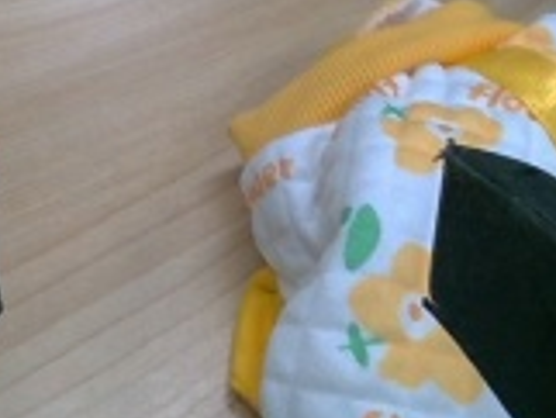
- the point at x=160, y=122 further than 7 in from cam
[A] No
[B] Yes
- B
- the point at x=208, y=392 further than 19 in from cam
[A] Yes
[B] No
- B
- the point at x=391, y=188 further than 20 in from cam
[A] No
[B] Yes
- A
